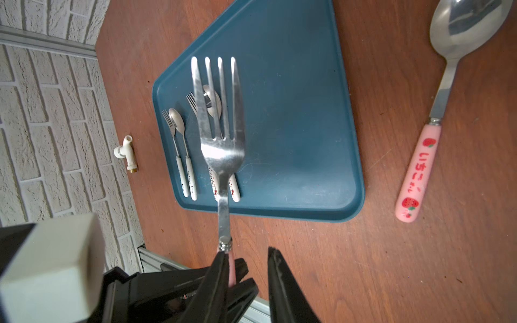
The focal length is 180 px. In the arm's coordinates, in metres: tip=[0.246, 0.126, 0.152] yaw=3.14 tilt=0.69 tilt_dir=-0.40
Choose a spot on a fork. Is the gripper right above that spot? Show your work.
Fork: at (164, 112)
Going straight down, the gripper lands at: (326, 184)
Offset right in the image ≈ -0.344 m
Offset up in the image ≈ 0.075 m
Image right, in the arm's axes = (cos(yaw), sin(yaw)) = (cos(3.14), sin(3.14)) = (-1.000, 0.002)
Image up, in the arm's axes = (-sin(yaw), cos(yaw)) = (-0.002, -1.000)
Move = offset right * image right + offset up * image up = -0.344 * (-1.000, 0.002) + 0.075 * (-0.002, -1.000) = (0.344, -0.076) m
New position = tip + move = (0.246, 0.126) + (0.344, -0.076) = (0.590, 0.050) m
Length of the move = sqrt(0.344^2 + (-0.076)^2) = 0.352 m
Lined up (within 0.02 m)? 0.352 >= 0.02, so no
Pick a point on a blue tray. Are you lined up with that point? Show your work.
Blue tray: at (300, 174)
Going straight down, the gripper lands at: (326, 184)
Offset right in the image ≈ -0.032 m
Offset up in the image ≈ 0.005 m
Image right, in the arm's axes = (cos(yaw), sin(yaw)) = (cos(3.14), sin(3.14)) = (-1.000, 0.002)
Image up, in the arm's axes = (-sin(yaw), cos(yaw)) = (-0.002, -1.000)
Move = offset right * image right + offset up * image up = -0.032 * (-1.000, 0.002) + 0.005 * (-0.002, -1.000) = (0.032, -0.005) m
New position = tip + move = (0.246, 0.126) + (0.032, -0.005) = (0.278, 0.121) m
Length of the move = sqrt(0.032^2 + (-0.005)^2) = 0.032 m
Lined up (within 0.02 m)? 0.032 >= 0.02, so no
